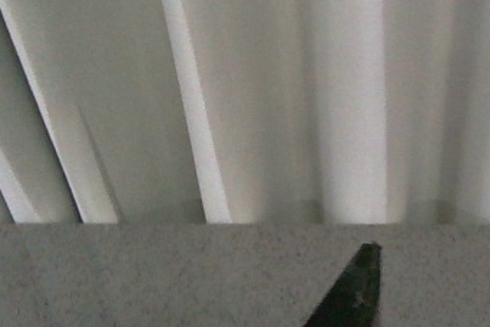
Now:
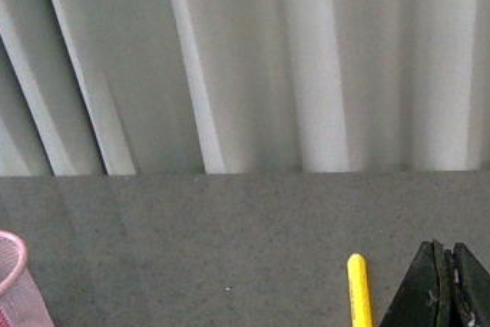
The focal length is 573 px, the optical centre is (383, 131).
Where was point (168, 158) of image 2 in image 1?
[158, 198]
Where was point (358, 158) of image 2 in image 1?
[398, 206]
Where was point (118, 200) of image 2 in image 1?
[95, 261]
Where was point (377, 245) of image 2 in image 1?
out of view
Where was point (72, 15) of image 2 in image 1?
[31, 30]
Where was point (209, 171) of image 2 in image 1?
[211, 220]
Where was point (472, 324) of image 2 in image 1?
on the gripper
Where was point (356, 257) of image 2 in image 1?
out of view
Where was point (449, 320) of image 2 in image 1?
on the gripper
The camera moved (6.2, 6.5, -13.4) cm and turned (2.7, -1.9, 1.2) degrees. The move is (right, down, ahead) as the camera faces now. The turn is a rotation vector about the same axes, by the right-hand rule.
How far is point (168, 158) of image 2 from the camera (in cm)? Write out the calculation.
Match in image 1: (158, 198)
Lens distortion: small
With the camera's turn undone = (158, 198) rotated by (-2.7, 1.9, -1.2) degrees = (180, 229)
Disparity in y = 229 - 158 = 71 px
Pixels from centre = 229 - 131 = 98 px
Depth = (focal length * move down - pixels from centre * move ahead) / disparity = (573 * 6.5 - 98 * (-13.4)) / 71 = (3724.5 - (-1313.2)) / 71 = 5037.7 / 71 = 71.0 cm
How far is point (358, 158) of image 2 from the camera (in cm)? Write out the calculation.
Match in image 1: (398, 206)
Lens distortion: small
With the camera's turn undone = (398, 206) rotated by (-2.7, 1.9, -1.2) degrees = (419, 233)
Disparity in y = 233 - 158 = 75 px
Pixels from centre = 233 - 131 = 102 px
Depth = (focal length * move down - pixels from centre * move ahead) / disparity = (573 * 6.5 - 102 * (-13.4)) / 75 = (3724.5 - (-1366.8)) / 75 = 5091.3 / 75 = 67.9 cm
